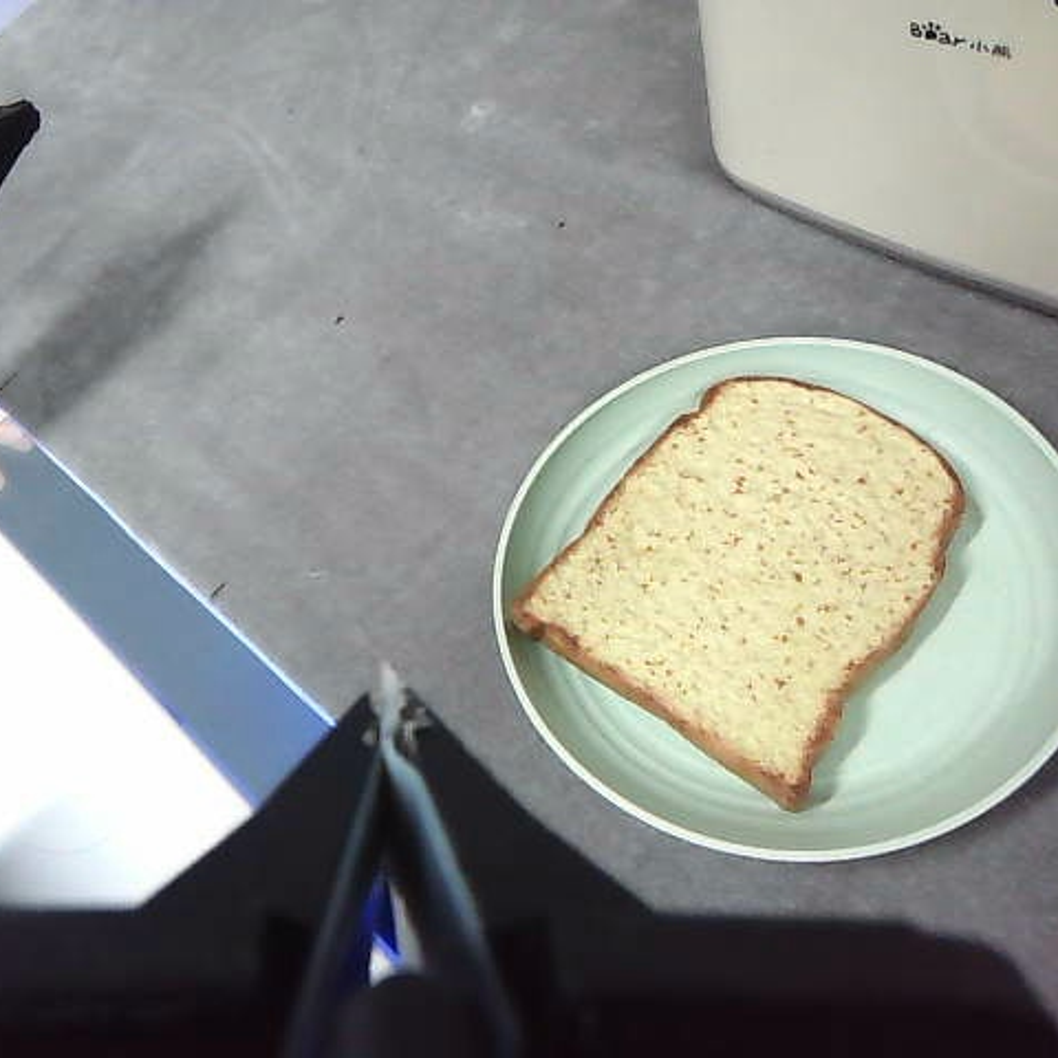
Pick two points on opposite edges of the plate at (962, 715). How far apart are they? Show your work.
True size: about 19.3 cm
Opposite edges: (785, 338), (785, 858)
Size in the image = 858 - 338 = 520 px
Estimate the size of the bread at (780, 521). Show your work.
True size: about 14.0 cm
Opposite edges: (653, 710), (860, 404)
Size in the image = sqrt((860 - 653)^2 + (710 - 404)^2) = 369 px
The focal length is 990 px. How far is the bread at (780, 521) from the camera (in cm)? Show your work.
Distance = focal length * true size / size in the image = 990 * 14.0 / 369 = 37.6 cm
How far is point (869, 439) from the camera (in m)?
0.363
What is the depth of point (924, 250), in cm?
38.9
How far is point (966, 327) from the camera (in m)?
0.392
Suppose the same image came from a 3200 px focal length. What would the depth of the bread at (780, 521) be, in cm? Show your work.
Distance = focal length * true size / size in the image = 3200 * 14.0 / 369 = 121.4 cm
